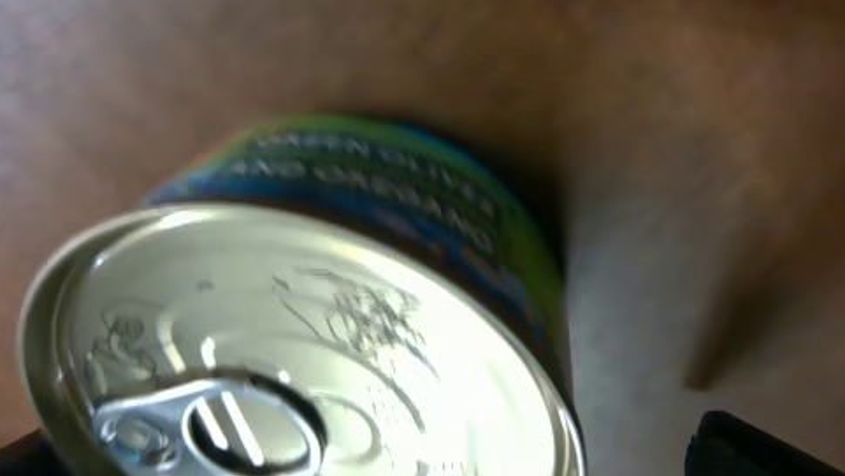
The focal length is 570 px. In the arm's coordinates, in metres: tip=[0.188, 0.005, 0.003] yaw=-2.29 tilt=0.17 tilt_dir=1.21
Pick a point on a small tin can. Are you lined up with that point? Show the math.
Small tin can: pixel (306, 403)
Spot straight below the gripper: (408, 446)
Gap right in the image ≈ -0.010 m
Gap up in the image ≈ 0.024 m
Image right, in the arm's axes = (cos(yaw), sin(yaw)) = (cos(-2.29), sin(-2.29)) = (-0.659, -0.752)
Image up, in the arm's axes = (-sin(yaw), cos(yaw)) = (0.752, -0.659)
Move = gap right * image right + gap up * image up = -0.010 * (-0.659, -0.752) + 0.024 * (0.752, -0.659) = (0.025, -0.008) m
Target = tip + move = (0.188, 0.005) + (0.025, -0.008) = (0.213, -0.003) m
Distance to move = sqrt(0.025^2 + (-0.008)^2) = 0.026 m
Lined up (within 0.02 m)? 0.026 >= 0.02, so no
